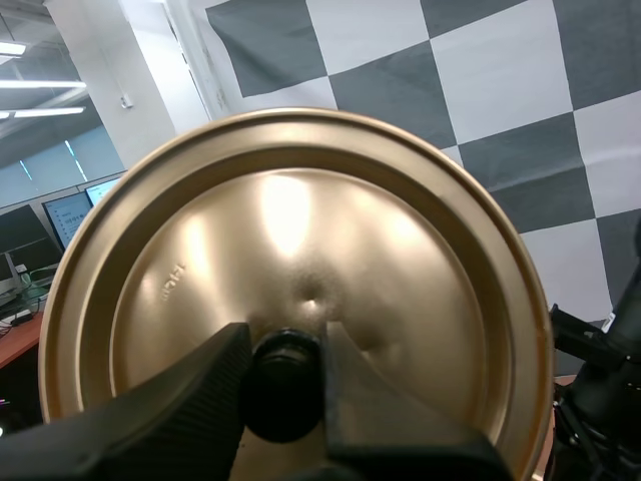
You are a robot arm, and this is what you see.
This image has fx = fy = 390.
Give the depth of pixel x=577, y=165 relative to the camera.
0.55 m
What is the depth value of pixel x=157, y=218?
0.15 m
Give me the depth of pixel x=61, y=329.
0.15 m
